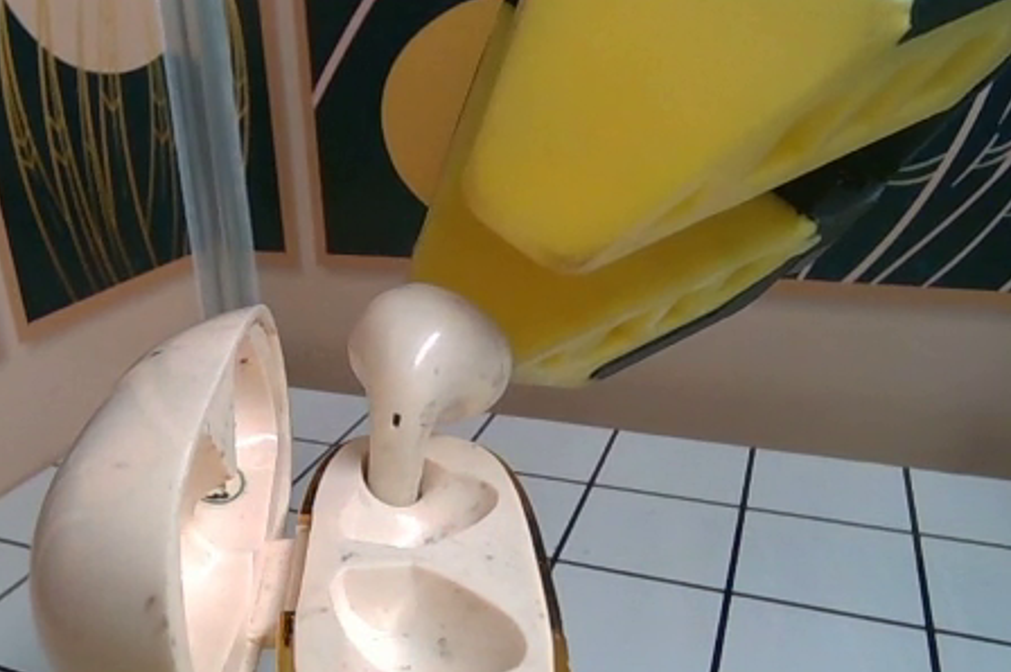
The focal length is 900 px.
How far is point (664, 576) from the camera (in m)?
0.519
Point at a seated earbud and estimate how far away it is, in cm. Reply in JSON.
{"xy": [429, 357], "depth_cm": 8.8}
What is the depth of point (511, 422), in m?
0.720
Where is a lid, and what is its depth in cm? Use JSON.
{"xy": [159, 558], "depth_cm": 6.5}
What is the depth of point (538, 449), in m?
0.676
